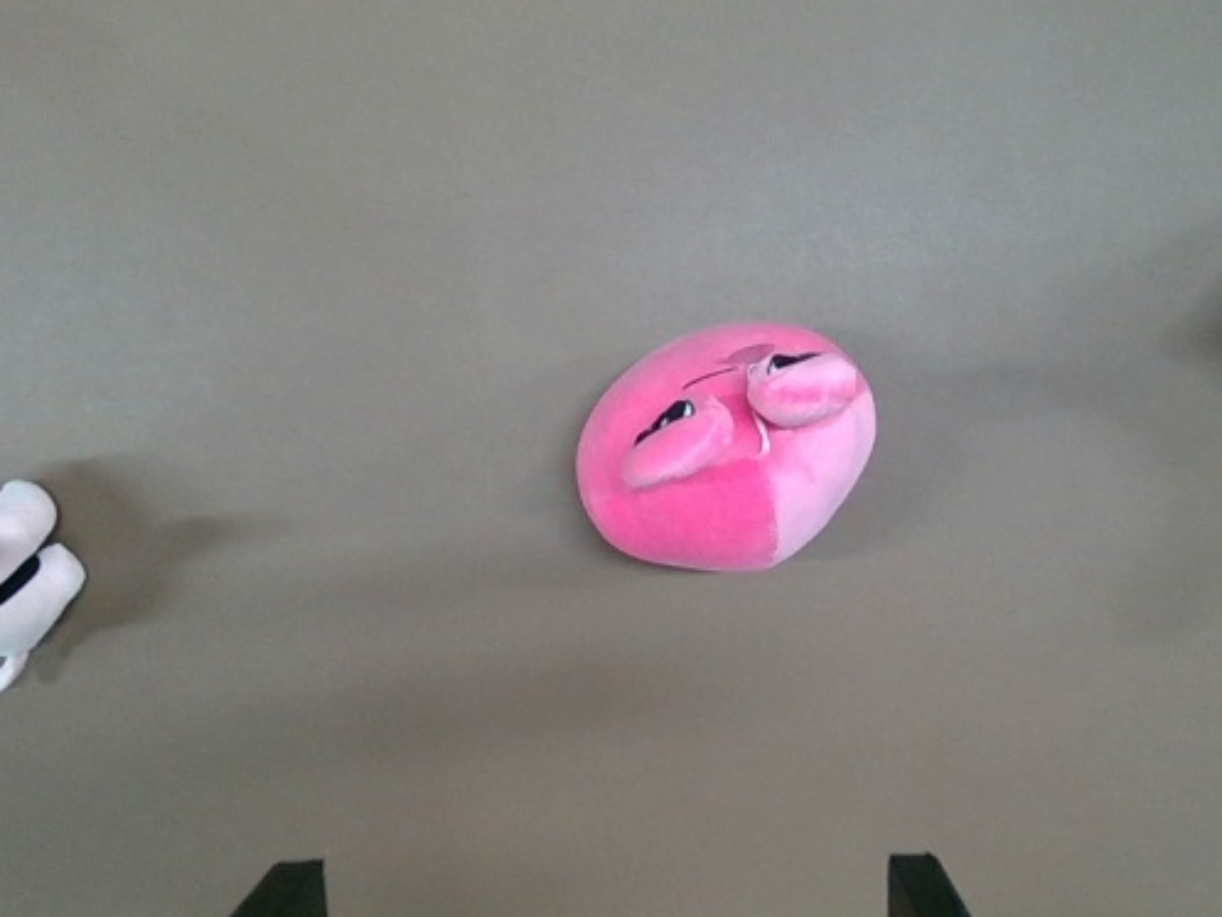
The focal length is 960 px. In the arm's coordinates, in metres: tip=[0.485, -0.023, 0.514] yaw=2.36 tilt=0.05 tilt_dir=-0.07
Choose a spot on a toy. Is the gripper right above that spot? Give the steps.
Toy: pixel (729, 446)
Where the gripper would land: (674, 526)
Offset right in the image ≈ 0.031 m
Offset up in the image ≈ 0.049 m
Image right, in the arm's axes = (cos(yaw), sin(yaw)) = (cos(2.36), sin(2.36)) = (-0.710, 0.704)
Image up, in the arm's axes = (-sin(yaw), cos(yaw)) = (-0.704, -0.710)
Move = offset right · image right + offset up · image up = 0.031 · (-0.710, 0.704) + 0.049 · (-0.704, -0.710) = (-0.057, -0.013) m
Target = tip + move = (0.485, -0.023) + (-0.057, -0.013) = (0.428, -0.036) m
Distance to move = √((-0.057)² + (-0.013)²) = 0.058 m
Lined up (within 0.02 m)? 0.058 ≥ 0.02, so no
